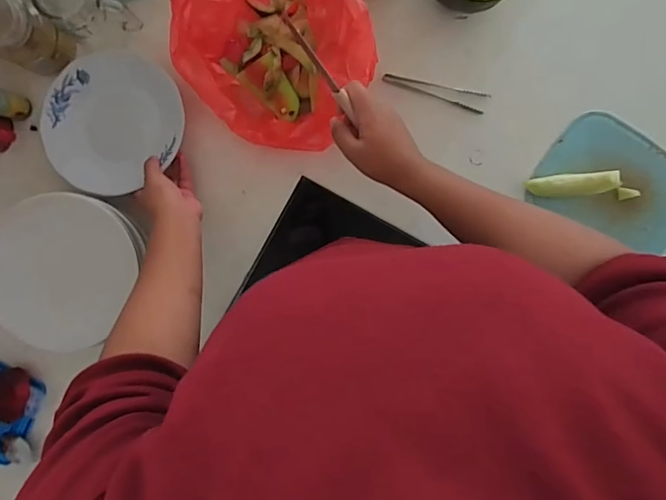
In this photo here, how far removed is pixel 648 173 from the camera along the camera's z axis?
71.9cm

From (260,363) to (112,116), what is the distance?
0.55m

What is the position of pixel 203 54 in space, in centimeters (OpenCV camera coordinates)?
(-17.5, -26.3, 61.9)

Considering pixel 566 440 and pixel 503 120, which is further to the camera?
pixel 503 120

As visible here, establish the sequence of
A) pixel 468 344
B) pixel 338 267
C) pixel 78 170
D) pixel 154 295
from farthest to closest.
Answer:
pixel 78 170 → pixel 154 295 → pixel 338 267 → pixel 468 344

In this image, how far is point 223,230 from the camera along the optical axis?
0.67 m

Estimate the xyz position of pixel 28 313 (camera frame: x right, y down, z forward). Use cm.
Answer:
(-39.3, 8.1, 59.8)

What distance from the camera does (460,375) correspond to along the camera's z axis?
241mm

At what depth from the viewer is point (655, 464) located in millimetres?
206

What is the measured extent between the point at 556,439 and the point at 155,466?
178 millimetres

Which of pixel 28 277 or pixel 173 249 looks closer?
pixel 173 249

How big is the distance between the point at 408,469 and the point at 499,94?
672 mm

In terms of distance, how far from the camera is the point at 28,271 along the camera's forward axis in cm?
59.0

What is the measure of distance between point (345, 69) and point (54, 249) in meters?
0.43

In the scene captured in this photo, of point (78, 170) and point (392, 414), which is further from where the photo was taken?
point (78, 170)

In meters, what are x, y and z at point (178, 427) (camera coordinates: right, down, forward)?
(-0.076, 0.087, 0.237)

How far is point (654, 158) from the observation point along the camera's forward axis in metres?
0.71

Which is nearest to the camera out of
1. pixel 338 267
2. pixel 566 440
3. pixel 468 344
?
pixel 566 440

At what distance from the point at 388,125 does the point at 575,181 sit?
1.051 ft

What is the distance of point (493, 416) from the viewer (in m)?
0.23

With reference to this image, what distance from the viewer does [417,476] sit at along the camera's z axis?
21.3 centimetres

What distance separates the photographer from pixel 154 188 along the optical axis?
1.913 feet
